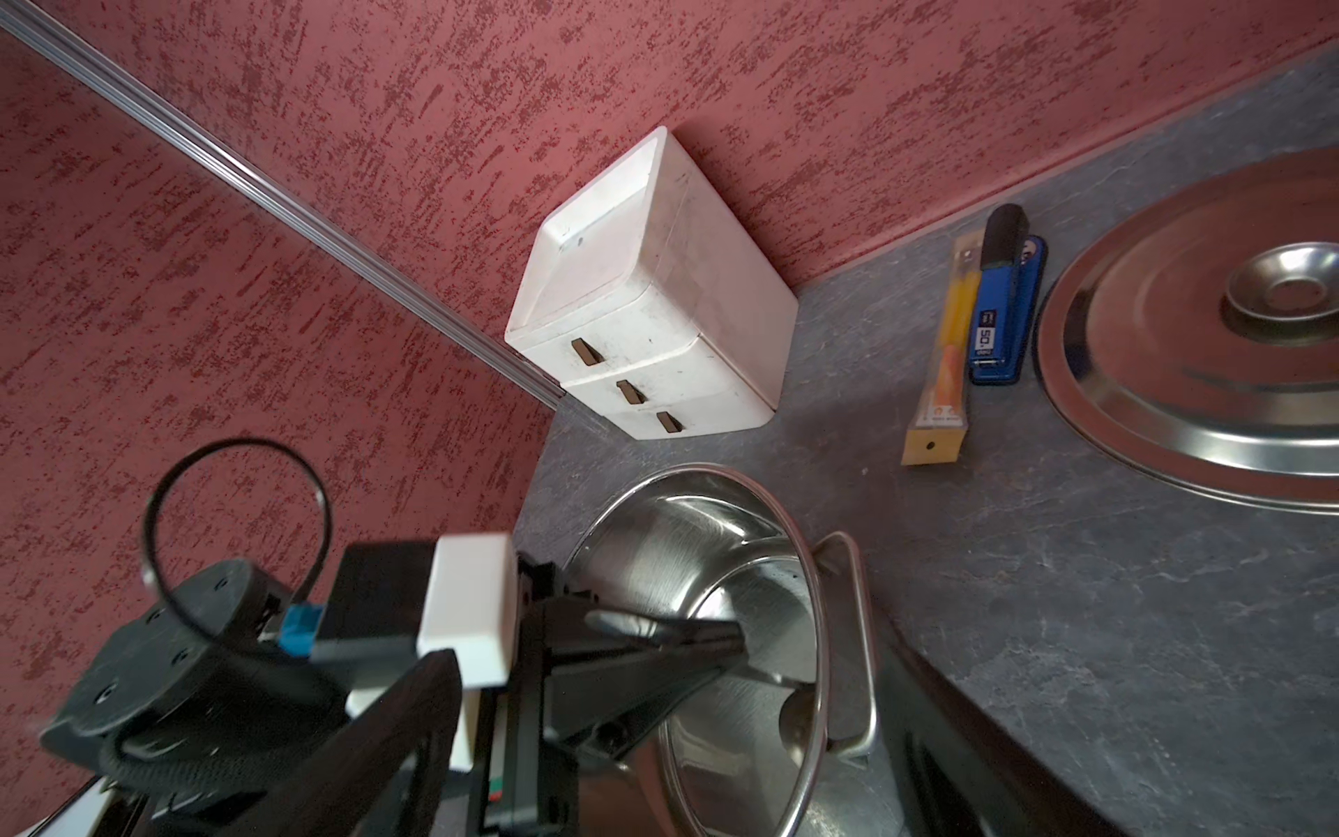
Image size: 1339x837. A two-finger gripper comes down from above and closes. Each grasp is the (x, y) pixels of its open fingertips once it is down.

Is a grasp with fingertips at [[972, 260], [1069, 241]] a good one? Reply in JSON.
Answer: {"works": false, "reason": "off_balance"}

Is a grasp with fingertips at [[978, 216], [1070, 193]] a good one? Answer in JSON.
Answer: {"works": false, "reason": "misses"}

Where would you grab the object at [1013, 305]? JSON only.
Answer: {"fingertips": [[925, 354], [1029, 349]]}

